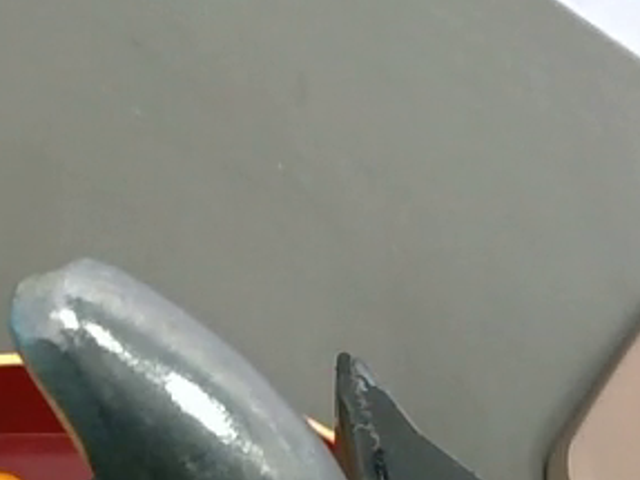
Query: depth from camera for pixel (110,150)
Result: 27.7 cm.
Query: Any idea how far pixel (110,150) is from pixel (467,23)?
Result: 26.5 cm.
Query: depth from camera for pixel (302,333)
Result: 28.7 cm.
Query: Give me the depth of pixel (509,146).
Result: 43.7 cm.
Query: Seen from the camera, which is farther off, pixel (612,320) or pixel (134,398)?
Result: Pixel (612,320).
